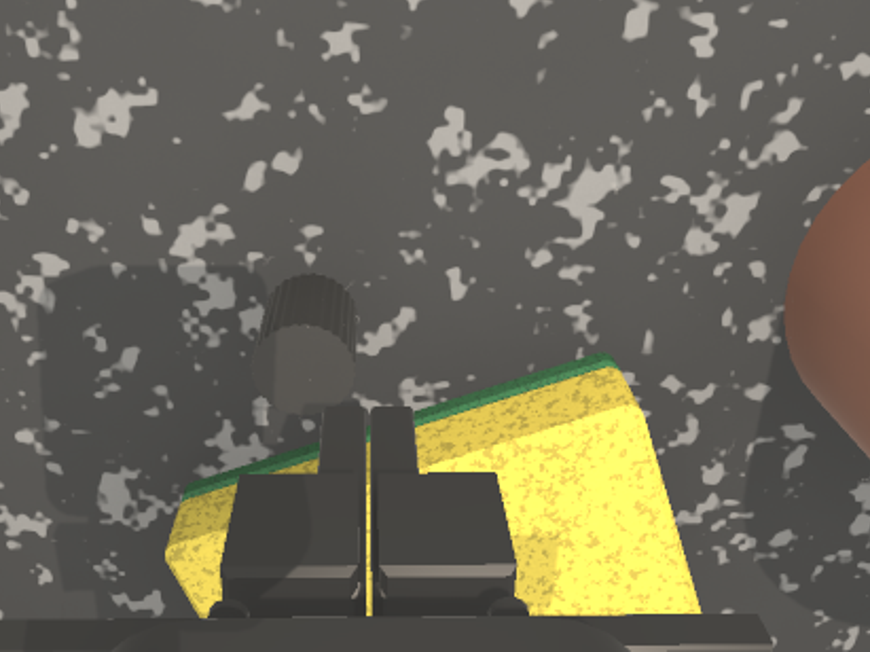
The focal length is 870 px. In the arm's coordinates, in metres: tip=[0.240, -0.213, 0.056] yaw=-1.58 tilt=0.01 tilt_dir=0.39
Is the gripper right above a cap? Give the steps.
Cap: pixel (305, 346)
Going straight down, the gripper lands at: (368, 325)
Error right in the picture ≈ -0.013 m
Error up in the picture ≈ 0.009 m (measured in the arm's xy plane; from this camera angle, the point appears below the landing spot)
Picture right, in the arm's axes = (cos(yaw), sin(yaw)) = (cos(-1.58), sin(-1.58)) = (-0.009, -1.000)
Picture up, in the arm's axes = (-sin(yaw), cos(yaw)) = (1.000, -0.009)
Move = error right × picture right + error up × picture up = -0.013 × (-0.009, -1.000) + 0.009 × (1.000, -0.009) = (0.009, 0.013) m
Target = tip + move = (0.240, -0.213) + (0.009, 0.013) = (0.249, -0.200) m
Length of the move = √(0.009² + 0.013²) = 0.016 m
Lined up (within 0.02 m)? 0.016 < 0.02, so yes
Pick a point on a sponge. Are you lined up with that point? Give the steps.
Sponge: pixel (551, 487)
Going straight down, the gripper lands at: (368, 325)
Error right in the picture ≈ 0.040 m
Error up in the picture ≈ -0.027 m
Picture right, in the arm's axes = (cos(yaw), sin(yaw)) = (cos(-1.58), sin(-1.58)) = (-0.009, -1.000)
Picture up, in the arm's axes = (-sin(yaw), cos(yaw)) = (1.000, -0.009)
Move = error right × picture right + error up × picture up = 0.040 × (-0.009, -1.000) + (-0.027) × (1.000, -0.009) = (-0.027, -0.040) m
Target = tip + move = (0.240, -0.213) + (-0.027, -0.040) = (0.213, -0.253) m
Length of the move = √((-0.027)² + (-0.040)²) = 0.048 m
Lined up (within 0.02 m)? 0.048 ≥ 0.02, so no
